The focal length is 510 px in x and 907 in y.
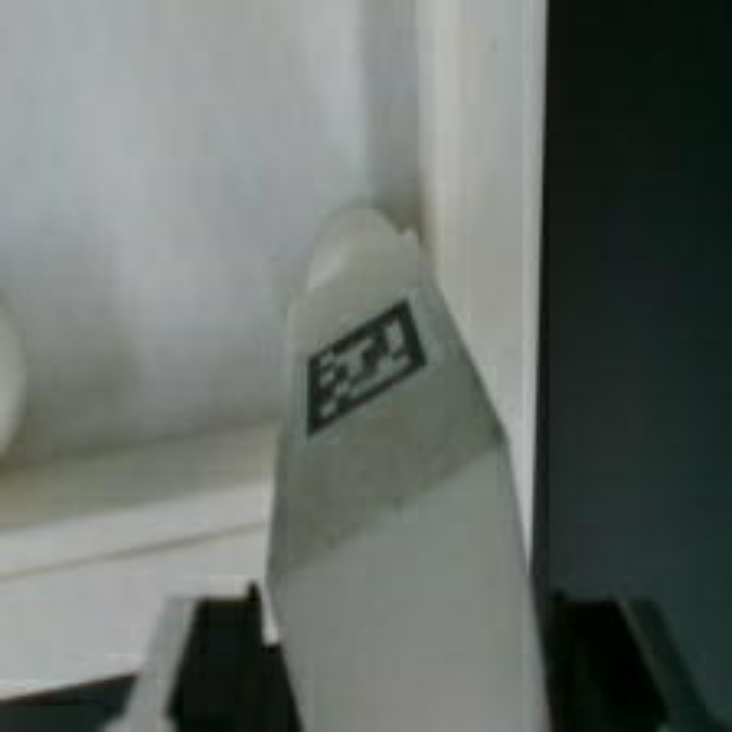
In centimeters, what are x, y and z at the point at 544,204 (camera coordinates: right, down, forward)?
(5.4, -2.8, 16.3)

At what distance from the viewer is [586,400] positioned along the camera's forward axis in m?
0.177

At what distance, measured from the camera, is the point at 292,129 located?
150 millimetres

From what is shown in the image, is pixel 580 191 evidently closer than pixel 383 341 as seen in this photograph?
No

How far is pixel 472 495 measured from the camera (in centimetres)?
6.4

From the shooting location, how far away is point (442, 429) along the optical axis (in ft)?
0.231

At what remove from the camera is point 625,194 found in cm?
16.5

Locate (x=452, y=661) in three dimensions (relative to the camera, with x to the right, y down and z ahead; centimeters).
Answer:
(1.1, 2.2, 6.8)

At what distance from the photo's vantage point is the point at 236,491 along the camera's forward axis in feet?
0.463

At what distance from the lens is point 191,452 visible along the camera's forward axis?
0.157 meters

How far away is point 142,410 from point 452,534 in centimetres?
12.5

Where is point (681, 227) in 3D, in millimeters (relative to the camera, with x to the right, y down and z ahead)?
(101, -24, 169)

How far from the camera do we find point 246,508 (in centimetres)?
14.2

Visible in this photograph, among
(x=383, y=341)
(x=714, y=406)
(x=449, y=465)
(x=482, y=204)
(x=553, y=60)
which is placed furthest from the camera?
(x=714, y=406)

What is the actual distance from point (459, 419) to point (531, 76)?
7.7cm

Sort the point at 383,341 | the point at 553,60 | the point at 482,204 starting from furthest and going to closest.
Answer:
the point at 553,60
the point at 482,204
the point at 383,341

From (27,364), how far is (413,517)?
0.141 m

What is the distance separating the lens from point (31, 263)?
149mm

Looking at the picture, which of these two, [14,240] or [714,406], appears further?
[714,406]

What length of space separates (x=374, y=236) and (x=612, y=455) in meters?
0.100

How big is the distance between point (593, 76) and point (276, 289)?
4.05 inches

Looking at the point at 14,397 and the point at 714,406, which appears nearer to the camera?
the point at 14,397

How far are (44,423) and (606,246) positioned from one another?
17.9 cm
